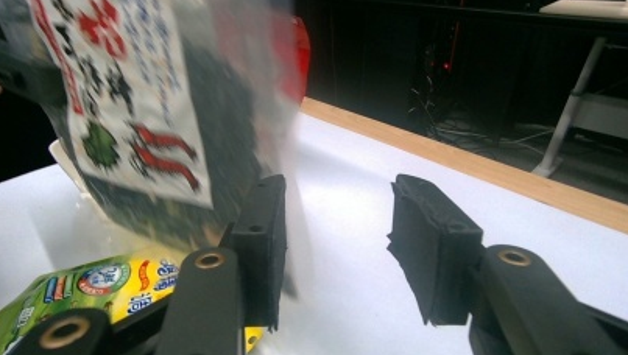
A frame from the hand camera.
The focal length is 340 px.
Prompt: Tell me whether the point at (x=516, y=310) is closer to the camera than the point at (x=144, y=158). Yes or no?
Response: Yes

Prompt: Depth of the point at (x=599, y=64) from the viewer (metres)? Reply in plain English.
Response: The camera is 1.328 m from the point at (x=599, y=64).

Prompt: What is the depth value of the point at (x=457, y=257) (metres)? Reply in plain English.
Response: Maybe 0.072 m.

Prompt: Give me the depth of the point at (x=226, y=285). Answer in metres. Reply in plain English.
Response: It's about 0.060 m away.

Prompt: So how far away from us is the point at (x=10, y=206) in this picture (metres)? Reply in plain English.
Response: Estimated at 0.415 m.

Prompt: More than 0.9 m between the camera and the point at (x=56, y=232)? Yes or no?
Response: No

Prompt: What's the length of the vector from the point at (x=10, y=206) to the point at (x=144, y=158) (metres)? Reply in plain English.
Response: Estimated: 0.386 m.

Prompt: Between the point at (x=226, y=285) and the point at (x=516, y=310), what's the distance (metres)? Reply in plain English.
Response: Best guess: 0.048 m.

